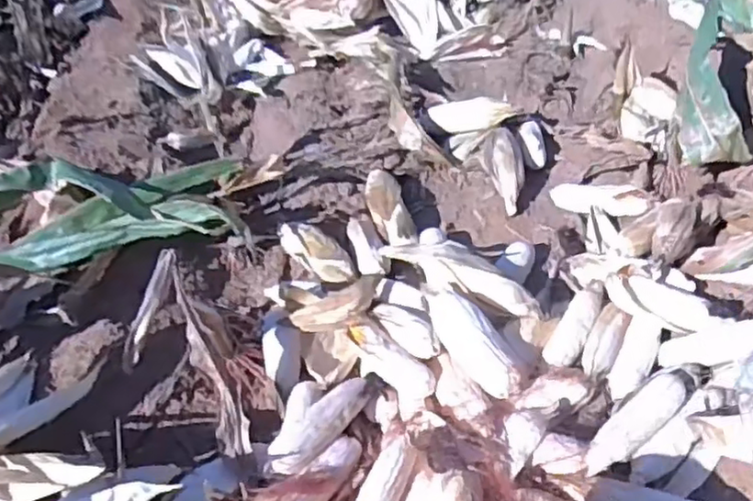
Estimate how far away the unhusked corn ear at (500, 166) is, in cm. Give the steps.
Opposite edges: (484, 142), (519, 211)
Real size ~ 15.5 cm
Apparent size = sqrt((519 - 484)**2 + (211 - 142)**2) = 77 px
Focal length ~ 670 px
Distance = focal length * real size / apparent size = 670 * 15.5 / 77 = 134.9 cm
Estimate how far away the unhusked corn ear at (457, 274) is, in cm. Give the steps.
Opposite edges: (384, 246), (541, 313)
Real size ~ 28.1 cm
Apparent size = sqrt((541 - 384)**2 + (313 - 246)**2) = 171 px
Distance = focal length * real size / apparent size = 670 * 28.1 / 171 = 110.1 cm
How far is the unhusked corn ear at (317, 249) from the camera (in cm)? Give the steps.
Opposite edges: (284, 223), (350, 281)
Real size ~ 15.7 cm
Apparent size = sqrt((350 - 284)**2 + (281 - 223)**2) = 88 px
Distance = focal length * real size / apparent size = 670 * 15.7 / 88 = 119.5 cm
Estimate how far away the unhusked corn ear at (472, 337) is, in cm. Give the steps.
Opposite edges: (431, 289), (513, 394)
Real size ~ 19.6 cm
Apparent size = sqrt((513 - 431)**2 + (394 - 289)**2) = 133 px
Distance = focal length * real size / apparent size = 670 * 19.6 / 133 = 98.7 cm
